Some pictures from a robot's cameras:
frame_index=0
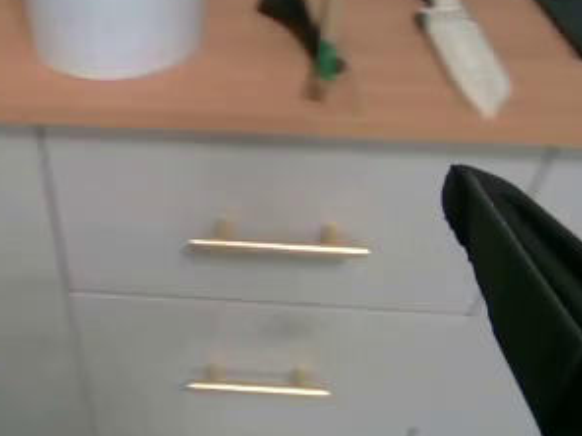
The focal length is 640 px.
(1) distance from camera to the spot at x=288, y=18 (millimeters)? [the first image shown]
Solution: 550
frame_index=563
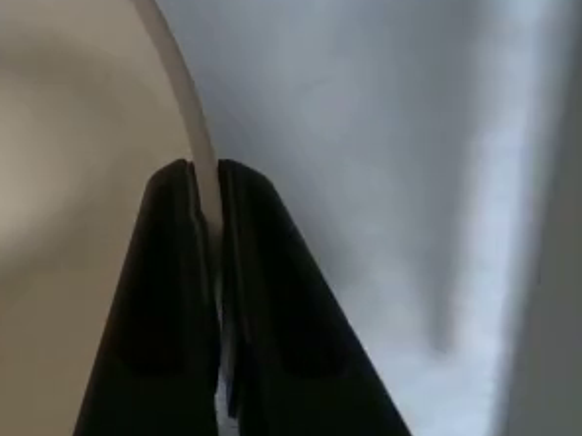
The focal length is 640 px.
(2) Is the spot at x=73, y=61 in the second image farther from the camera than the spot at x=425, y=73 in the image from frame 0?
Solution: nope
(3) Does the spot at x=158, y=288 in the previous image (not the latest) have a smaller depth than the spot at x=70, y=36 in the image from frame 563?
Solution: nope
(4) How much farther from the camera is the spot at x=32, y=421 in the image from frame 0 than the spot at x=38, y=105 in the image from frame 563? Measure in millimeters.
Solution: 668
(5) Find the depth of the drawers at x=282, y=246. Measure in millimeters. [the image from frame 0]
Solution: 562
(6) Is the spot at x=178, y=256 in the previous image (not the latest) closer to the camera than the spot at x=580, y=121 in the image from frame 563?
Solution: nope
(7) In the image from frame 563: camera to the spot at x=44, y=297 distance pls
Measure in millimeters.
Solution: 178
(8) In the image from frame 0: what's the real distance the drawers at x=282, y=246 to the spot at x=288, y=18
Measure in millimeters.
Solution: 194
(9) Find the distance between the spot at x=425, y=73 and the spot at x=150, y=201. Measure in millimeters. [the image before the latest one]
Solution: 242
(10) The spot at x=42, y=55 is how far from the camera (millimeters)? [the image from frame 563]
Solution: 160
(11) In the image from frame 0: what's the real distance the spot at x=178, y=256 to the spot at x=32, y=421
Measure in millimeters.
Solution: 427
